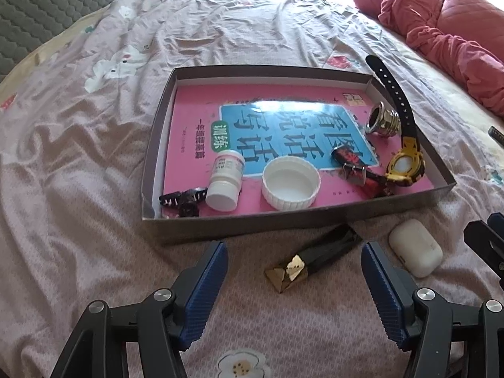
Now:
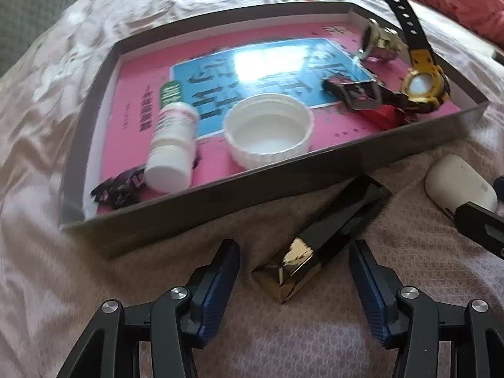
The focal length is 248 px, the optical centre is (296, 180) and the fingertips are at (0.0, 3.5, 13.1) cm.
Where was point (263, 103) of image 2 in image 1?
[289, 162]
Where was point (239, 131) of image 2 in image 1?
[270, 178]
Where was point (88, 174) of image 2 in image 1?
[155, 182]
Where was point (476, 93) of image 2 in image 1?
[448, 175]
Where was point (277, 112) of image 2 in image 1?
[297, 170]
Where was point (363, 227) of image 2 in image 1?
[338, 256]
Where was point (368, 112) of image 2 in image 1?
[356, 185]
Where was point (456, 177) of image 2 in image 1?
[411, 236]
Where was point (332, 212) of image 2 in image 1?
[321, 244]
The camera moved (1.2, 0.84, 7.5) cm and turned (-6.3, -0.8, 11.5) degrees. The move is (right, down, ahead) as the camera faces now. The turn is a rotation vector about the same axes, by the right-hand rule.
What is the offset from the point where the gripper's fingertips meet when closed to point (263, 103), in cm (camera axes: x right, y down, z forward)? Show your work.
Match in image 1: (289, 162)
Lens distortion: too large to triangulate
Depth by eye ~ 14.4 cm
Right of the camera ~ -2.0 cm
Down from the camera ~ -4.7 cm
From the fingertips = (right, down, depth) - fingertips = (-2.0, -4.7, 14.4) - (0.0, 3.5, 13.1) = (-2.0, -8.2, 1.3) cm
If I closed now, would that point be between the fingertips? no
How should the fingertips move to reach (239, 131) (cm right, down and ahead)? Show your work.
Match in image 1: (270, 178)
Lens distortion: too large to triangulate
Depth by eye ~ 14.0 cm
Right of the camera ~ -3.4 cm
Down from the camera ~ -2.8 cm
From the fingertips = (right, down, depth) - fingertips = (-3.4, -2.8, 14.0) - (0.0, 3.5, 13.1) = (-3.4, -6.3, 0.9) cm
If I closed now, would that point be between the fingertips? no
